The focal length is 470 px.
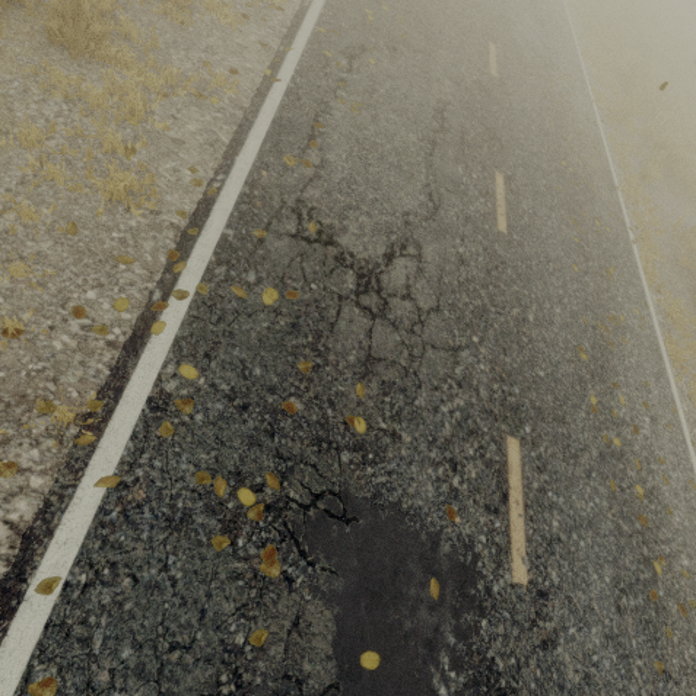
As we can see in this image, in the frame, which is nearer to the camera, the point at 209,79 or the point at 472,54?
the point at 209,79

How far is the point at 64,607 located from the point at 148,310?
92.0 inches

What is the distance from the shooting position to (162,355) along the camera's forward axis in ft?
12.5

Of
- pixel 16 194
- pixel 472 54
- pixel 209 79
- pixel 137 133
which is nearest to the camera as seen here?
pixel 16 194

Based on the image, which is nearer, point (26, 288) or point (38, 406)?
point (38, 406)

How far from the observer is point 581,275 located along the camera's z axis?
7.70 m

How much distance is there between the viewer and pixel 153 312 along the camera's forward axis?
4.04m

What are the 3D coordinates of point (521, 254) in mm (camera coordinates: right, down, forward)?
(2575, -1343, 7076)

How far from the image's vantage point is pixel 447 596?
12.1 ft

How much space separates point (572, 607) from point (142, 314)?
4757 millimetres

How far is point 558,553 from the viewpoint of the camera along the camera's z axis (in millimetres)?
4436

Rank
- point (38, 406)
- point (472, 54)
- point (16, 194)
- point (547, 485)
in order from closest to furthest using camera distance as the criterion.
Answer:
1. point (38, 406)
2. point (16, 194)
3. point (547, 485)
4. point (472, 54)

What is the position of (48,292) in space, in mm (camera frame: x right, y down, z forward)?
(-2408, -424, 3853)

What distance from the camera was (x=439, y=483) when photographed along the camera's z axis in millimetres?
4242

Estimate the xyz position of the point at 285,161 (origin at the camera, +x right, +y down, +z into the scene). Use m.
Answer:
(-0.74, -2.17, 5.81)

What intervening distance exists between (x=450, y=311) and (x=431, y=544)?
110 inches

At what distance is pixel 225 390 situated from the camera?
12.7 feet

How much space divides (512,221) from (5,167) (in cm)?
641

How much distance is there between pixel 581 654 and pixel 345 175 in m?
5.80

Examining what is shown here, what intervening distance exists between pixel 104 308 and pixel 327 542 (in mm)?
2655

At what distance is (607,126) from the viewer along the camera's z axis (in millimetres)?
13307

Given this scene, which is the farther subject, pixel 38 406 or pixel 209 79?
pixel 209 79

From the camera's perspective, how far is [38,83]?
4.95 m
